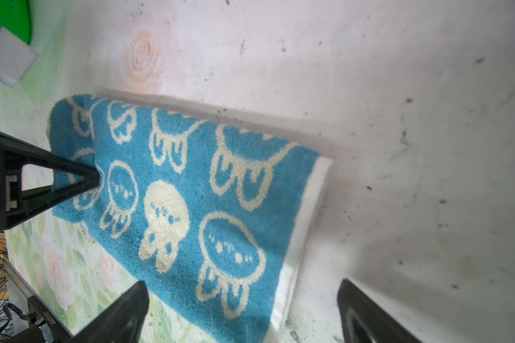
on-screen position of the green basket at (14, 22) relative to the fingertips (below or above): above
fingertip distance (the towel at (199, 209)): 2.2 inches
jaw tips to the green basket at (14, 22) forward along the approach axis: 9.7 inches
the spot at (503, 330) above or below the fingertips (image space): below
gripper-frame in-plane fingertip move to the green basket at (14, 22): left: 11.2 inches, then up: 5.8 inches
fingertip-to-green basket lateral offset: left: 11.2 inches
